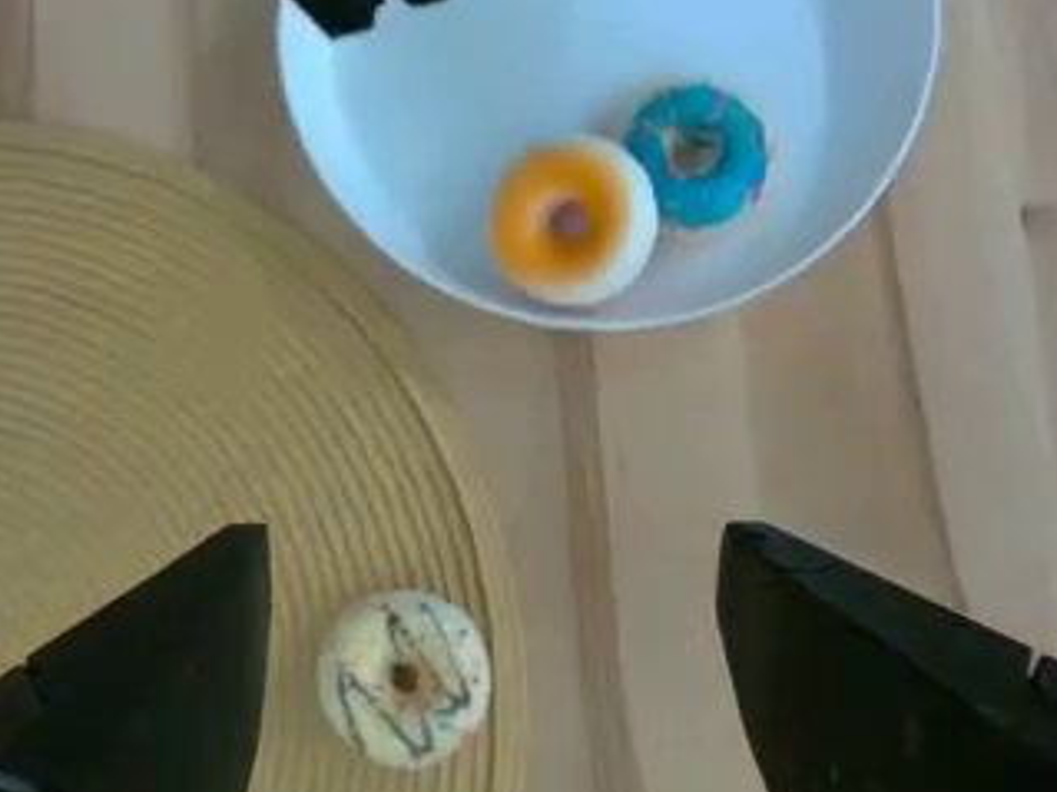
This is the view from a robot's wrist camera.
For the white drizzled donut at x=402, y=664 to get to the small blue donut at x=697, y=137, it must be dragged across the image to the right.
Sliding the small blue donut at x=697, y=137 over to the white drizzled donut at x=402, y=664 would move it in the image in this vertical direction: down.
